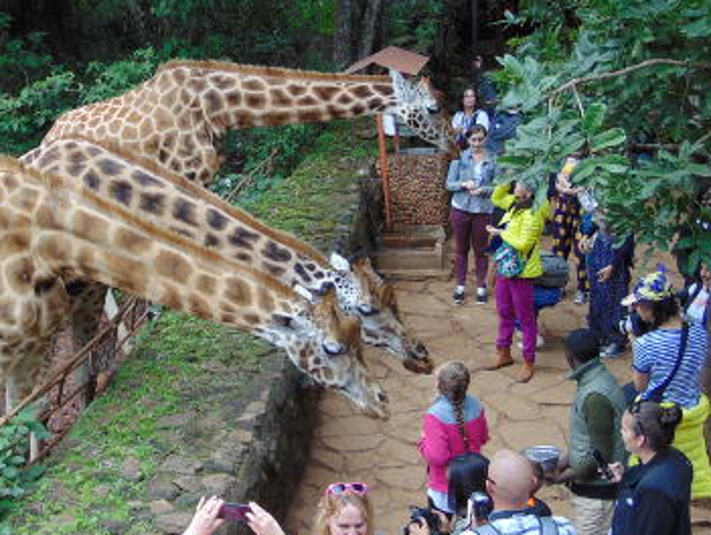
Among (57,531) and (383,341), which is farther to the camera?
(383,341)

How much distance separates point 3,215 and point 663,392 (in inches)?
160

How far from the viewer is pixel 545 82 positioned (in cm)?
471

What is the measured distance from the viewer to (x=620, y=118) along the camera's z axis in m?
5.75

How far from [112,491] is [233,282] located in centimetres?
144

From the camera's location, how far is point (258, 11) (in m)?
16.2

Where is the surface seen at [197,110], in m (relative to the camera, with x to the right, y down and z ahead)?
(-1.55, -1.54, 9.32)

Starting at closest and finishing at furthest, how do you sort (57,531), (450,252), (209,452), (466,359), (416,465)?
(57,531), (209,452), (416,465), (466,359), (450,252)

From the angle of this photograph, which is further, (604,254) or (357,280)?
(604,254)

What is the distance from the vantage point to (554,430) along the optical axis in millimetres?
7840

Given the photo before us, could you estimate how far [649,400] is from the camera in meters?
5.49

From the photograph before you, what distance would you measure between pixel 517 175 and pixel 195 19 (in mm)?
11996

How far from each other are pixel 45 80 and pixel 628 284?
896cm

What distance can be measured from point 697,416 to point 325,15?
1165cm

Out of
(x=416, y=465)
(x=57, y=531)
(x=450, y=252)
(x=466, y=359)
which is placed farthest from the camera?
(x=450, y=252)

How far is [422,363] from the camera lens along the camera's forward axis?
6.55m

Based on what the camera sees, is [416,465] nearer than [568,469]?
No

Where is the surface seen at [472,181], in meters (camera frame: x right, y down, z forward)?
(1.11, -0.85, 9.82)

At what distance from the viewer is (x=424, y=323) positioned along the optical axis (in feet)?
33.0

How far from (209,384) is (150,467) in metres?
1.26

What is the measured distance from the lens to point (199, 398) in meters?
6.59

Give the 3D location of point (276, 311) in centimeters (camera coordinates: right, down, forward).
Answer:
(-49, 26, 584)

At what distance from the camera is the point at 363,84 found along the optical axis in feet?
31.8
